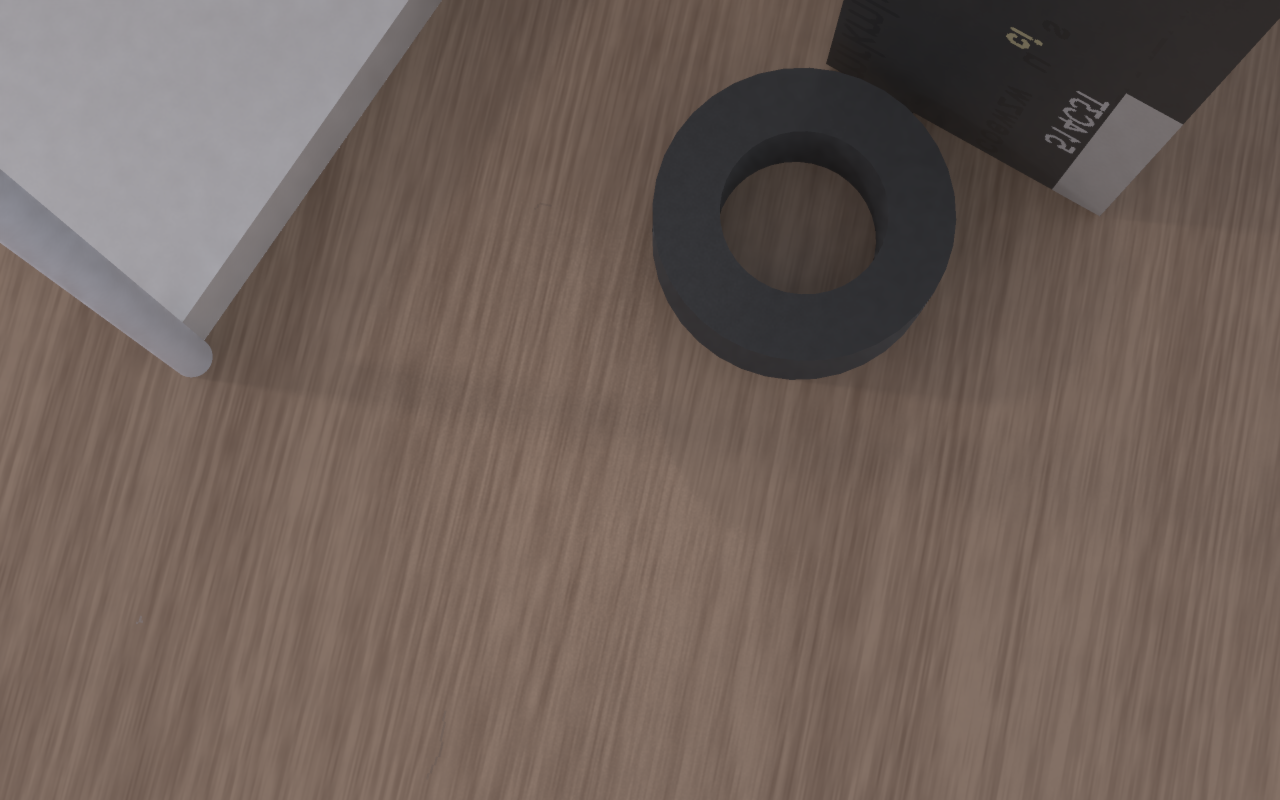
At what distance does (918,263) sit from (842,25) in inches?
1.89

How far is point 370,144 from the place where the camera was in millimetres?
355

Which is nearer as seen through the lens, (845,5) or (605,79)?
(845,5)

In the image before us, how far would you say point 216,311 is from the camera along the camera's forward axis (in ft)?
1.131

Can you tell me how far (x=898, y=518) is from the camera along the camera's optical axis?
34.1cm

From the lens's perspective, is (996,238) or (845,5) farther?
(996,238)

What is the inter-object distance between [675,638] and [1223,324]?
125 millimetres

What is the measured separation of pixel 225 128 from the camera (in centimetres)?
33.8

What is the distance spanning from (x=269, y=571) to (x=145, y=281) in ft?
0.198

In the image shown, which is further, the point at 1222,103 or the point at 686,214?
the point at 1222,103

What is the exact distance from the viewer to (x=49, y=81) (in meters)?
0.340

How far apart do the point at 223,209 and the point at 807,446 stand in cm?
12.1

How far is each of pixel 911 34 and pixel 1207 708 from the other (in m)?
0.139

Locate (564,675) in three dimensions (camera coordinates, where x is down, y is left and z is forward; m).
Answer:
(0.053, 0.014, 0.336)

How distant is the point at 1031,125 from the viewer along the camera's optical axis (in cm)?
32.9

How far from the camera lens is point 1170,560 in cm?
33.9

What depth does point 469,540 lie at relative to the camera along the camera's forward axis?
13.40 inches

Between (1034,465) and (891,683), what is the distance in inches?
2.01

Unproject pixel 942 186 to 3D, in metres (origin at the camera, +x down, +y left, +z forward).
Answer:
(-0.040, -0.057, 0.333)

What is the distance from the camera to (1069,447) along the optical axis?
34.3cm

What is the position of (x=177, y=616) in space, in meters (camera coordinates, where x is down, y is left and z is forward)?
(0.042, 0.089, 0.338)
